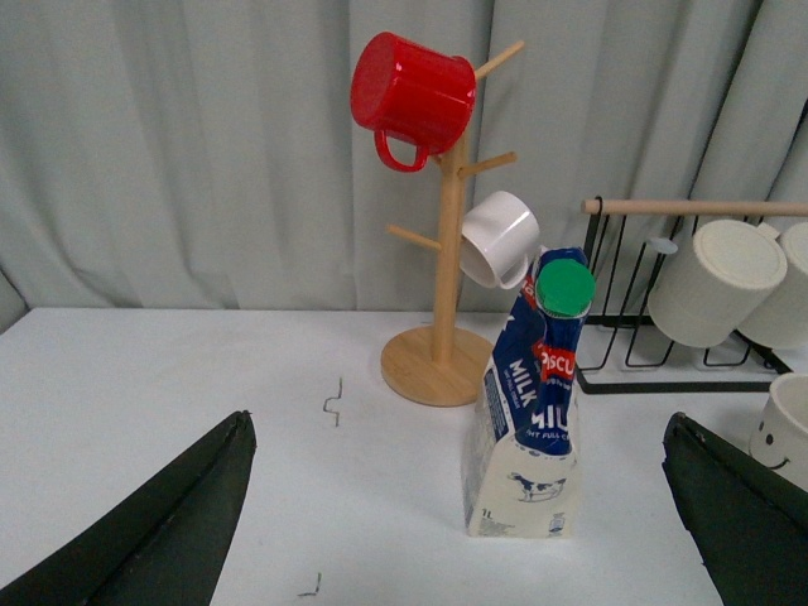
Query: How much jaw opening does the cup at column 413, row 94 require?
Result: 9 cm
